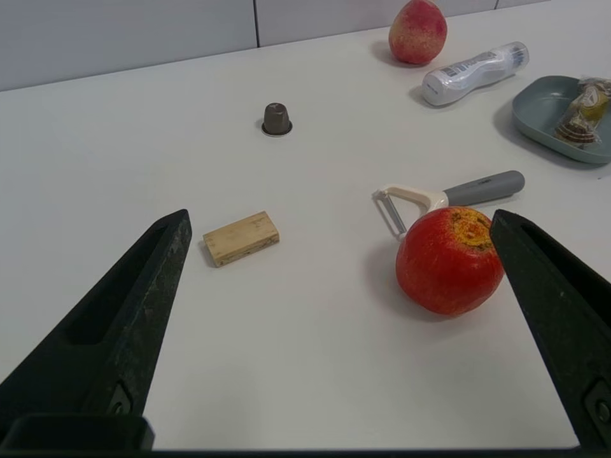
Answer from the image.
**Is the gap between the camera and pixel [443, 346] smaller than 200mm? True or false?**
False

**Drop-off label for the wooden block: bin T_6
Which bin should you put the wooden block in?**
Bin T_6

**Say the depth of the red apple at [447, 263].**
Approximately 278mm

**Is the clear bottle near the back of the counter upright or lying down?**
The bottle is lying on its side.

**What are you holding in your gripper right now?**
Nothing, the gripper looks empty.

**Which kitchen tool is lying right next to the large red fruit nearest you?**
A peeler with a grey handle is lying next to it.

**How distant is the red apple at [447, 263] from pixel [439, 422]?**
Approximately 105mm

